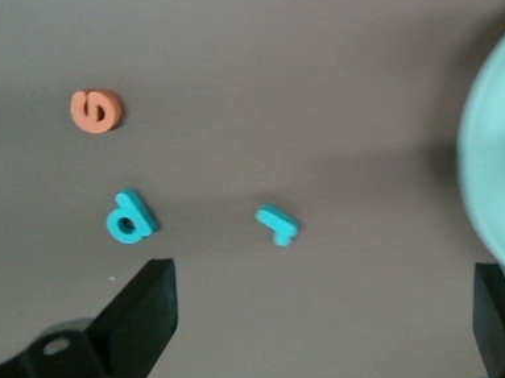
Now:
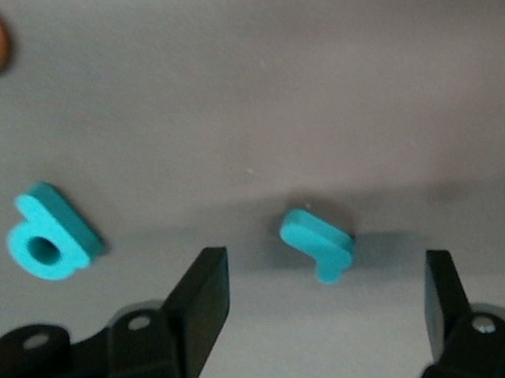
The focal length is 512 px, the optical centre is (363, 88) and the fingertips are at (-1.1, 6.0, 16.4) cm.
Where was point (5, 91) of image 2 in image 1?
[118, 137]
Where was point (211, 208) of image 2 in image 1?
[220, 202]
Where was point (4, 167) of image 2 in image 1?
[111, 178]
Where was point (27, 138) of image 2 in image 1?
[126, 162]
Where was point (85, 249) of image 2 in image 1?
[149, 225]
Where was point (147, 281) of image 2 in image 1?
[180, 247]
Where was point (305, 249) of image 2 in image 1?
[269, 224]
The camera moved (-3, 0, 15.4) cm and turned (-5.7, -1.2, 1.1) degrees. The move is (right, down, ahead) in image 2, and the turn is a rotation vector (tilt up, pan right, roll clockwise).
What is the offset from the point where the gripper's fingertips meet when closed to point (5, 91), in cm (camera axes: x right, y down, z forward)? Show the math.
In image 1: (118, 137)
Lens distortion: small
Without the rotation = (118, 137) rotated by (5.7, 1.2, -1.1) degrees = (133, 90)
Parallax in x = 133 − 5 = 128 px
Pixels from centre = 133 − 363 = -230 px
Depth = (focal length × move right − pixels from centre × move ahead) / parallax = (512 × (-3) − (-230) × 15.4) / 128 = (-1536 − (-3542)) / 128 = 2006 / 128 = 15.7 cm
Right of the camera = (x − centre x) × depth / focal length = (5 − 363) × 15.7 / 512 = -11.0 cm
Down from the camera = (y − centre y) × depth / focal length = (91 − 88) × 15.7 / 512 = 0.1 cm
From the fingertips = (right, down, depth) − fingertips = (-11.0, 0.1, 15.7) − (-1.1, 6.0, 16.4) = (-9.9, -5.9, -0.7) cm
Between the fingers? no
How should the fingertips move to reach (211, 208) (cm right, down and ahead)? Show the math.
In image 1: (220, 202)
Lens distortion: small
Without the rotation = (220, 202) rotated by (5.7, 1.2, -1.1) degrees = (236, 152)
Parallax in y = 152 − 208 = -56 px
Pixels from centre = 152 − 88 = 64 px
Depth = (focal length × move down − pixels from centre × move ahead) / parallax = (512 × 0 − 64 × 15.4) / (-56) = (0 − 985.6) / (-56) = -985.6 / (-56) = 17.6 cm
Right of the camera = (x − centre x) × depth / focal length = (211 − 363) × 17.6 / 512 = -5.2 cm
Down from the camera = (y − centre y) × depth / focal length = (208 − 88) × 17.6 / 512 = 4.1 cm
From the fingertips = (right, down, depth) − fingertips = (-5.2, 4.1, 17.6) − (-1.1, 6.0, 16.4) = (-4.1, -1.9, 1.2) cm
Between the fingers? maybe
